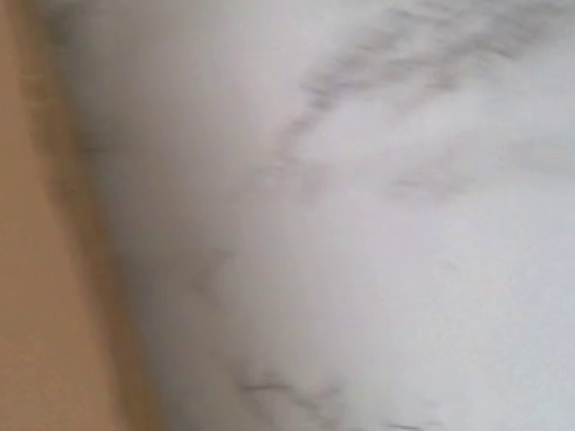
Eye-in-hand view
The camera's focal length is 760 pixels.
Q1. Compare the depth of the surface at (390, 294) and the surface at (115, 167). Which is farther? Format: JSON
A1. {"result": "surface at (115, 167)"}

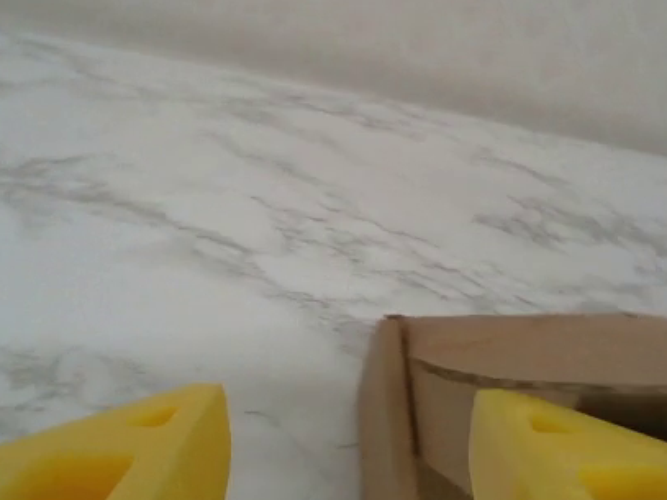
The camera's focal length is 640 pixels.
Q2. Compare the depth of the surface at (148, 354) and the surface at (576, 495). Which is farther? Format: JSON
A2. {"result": "surface at (148, 354)"}

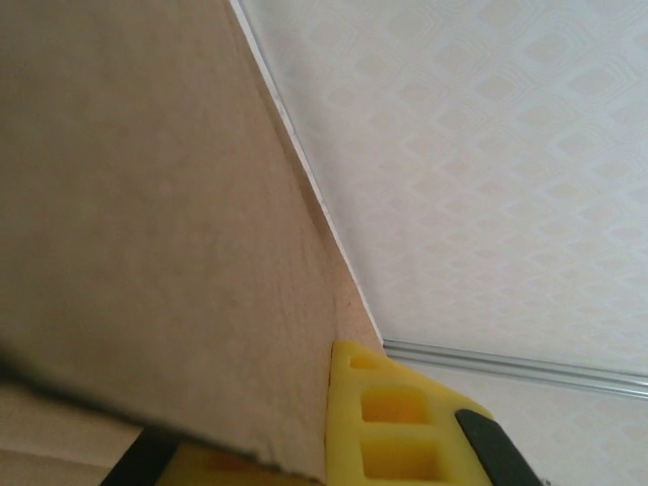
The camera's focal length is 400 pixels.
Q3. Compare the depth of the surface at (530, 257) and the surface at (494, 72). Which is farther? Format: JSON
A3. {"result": "surface at (530, 257)"}

